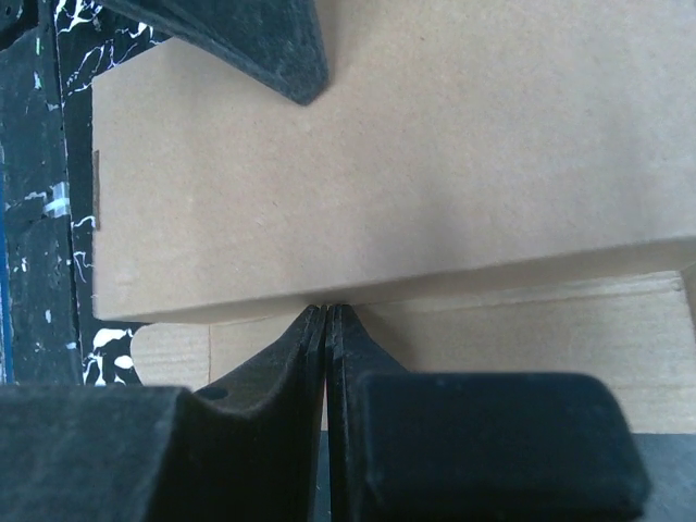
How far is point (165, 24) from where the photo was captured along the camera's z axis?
95mm

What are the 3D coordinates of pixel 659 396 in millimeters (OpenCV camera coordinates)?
(89, 38, 121)

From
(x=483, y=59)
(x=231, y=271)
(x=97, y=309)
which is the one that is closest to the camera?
(x=483, y=59)

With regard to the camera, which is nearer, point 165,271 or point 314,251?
point 314,251

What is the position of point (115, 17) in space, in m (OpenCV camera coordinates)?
(-0.130, -0.138, 0.236)

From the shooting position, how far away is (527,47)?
0.094 metres

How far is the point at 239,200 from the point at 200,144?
0.025m

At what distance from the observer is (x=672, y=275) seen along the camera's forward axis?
12.0cm

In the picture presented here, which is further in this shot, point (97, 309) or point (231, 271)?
point (97, 309)

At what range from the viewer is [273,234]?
120 mm

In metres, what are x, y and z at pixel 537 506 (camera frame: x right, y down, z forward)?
(0.015, 0.019, 0.034)

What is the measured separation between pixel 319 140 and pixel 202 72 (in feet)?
0.167

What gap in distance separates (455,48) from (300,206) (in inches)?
2.15

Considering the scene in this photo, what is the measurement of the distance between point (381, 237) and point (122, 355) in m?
0.177

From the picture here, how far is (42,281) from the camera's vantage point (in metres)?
0.255

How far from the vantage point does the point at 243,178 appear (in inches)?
4.95

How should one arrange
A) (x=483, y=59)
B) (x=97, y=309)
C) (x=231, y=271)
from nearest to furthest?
(x=483, y=59) < (x=231, y=271) < (x=97, y=309)

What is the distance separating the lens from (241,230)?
0.125 m

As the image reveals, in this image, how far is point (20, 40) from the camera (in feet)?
0.914

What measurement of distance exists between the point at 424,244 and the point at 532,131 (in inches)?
1.34

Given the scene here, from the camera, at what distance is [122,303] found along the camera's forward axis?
0.144 metres

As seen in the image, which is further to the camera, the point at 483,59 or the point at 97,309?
the point at 97,309

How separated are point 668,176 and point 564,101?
0.083ft
